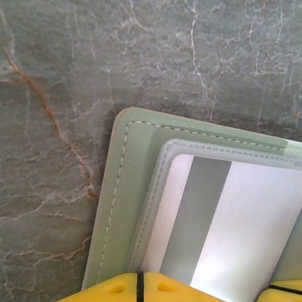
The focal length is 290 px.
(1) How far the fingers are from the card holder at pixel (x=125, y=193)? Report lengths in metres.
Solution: 0.033
